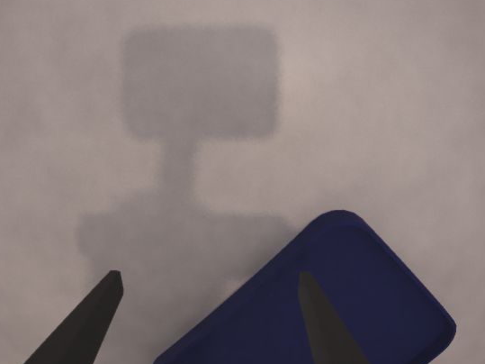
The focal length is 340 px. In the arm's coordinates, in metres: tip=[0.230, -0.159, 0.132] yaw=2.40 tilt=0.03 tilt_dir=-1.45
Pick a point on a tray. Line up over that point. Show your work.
Tray: pixel (272, 338)
Spot straight below the gripper: (217, 232)
Error right in the picture ≈ 0.027 m
Error up in the picture ≈ -0.061 m
Picture right, in the arm's axes = (cos(yaw), sin(yaw)) = (cos(2.40), sin(2.40)) = (-0.737, 0.675)
Picture up, in the arm's axes = (-sin(yaw), cos(yaw)) = (-0.675, -0.737)
Move = error right × picture right + error up × picture up = 0.027 × (-0.737, 0.675) + (-0.061) × (-0.675, -0.737) = (0.021, 0.063) m
Target = tip + move = (0.230, -0.159) + (0.021, 0.063) = (0.251, -0.096) m
Length of the move = √(0.021² + 0.063²) = 0.066 m
Already lined up (within 0.02 m)? 0.066 ≥ 0.02, so no
